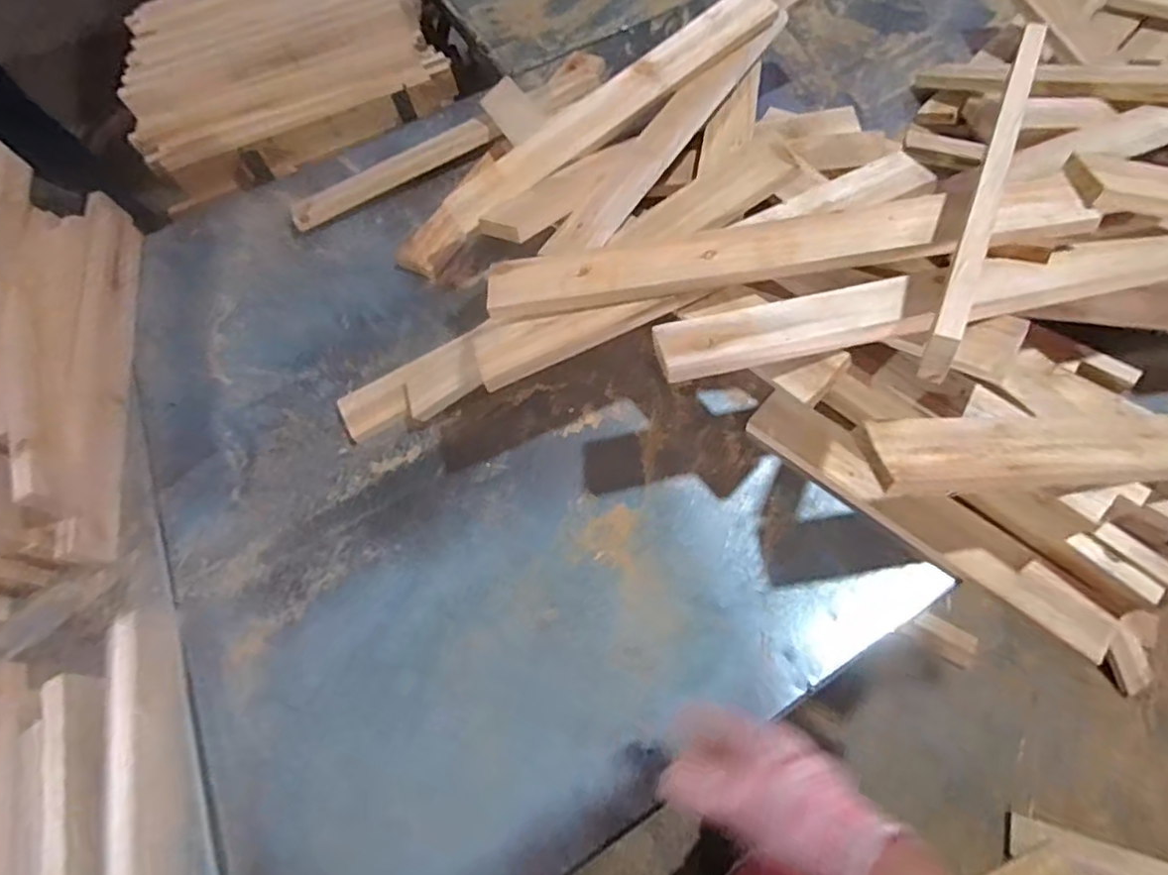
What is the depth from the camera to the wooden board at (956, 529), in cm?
66.4
